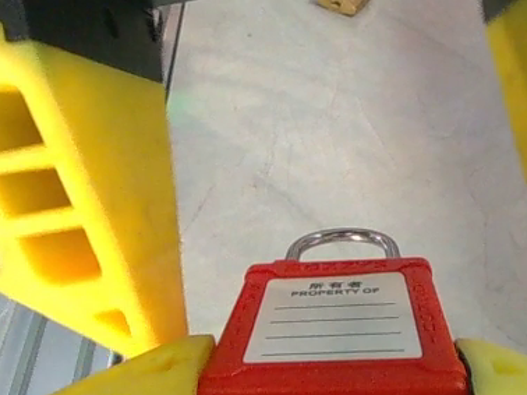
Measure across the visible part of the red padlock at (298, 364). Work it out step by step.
Real size: about 3.7 cm
Opposite edges: (208, 364), (460, 364)
Size in pixels = 460 - 208 = 252 px
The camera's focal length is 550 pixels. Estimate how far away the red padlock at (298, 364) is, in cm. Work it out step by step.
Distance = focal length * real size / size in pixels = 550 * 3.7 / 252 = 8.1 cm
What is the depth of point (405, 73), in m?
0.50
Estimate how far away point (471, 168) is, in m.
0.42
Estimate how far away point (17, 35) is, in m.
0.08
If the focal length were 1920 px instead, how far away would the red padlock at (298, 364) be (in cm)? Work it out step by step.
Distance = focal length * real size / size in pixels = 1920 * 3.7 / 252 = 28.2 cm
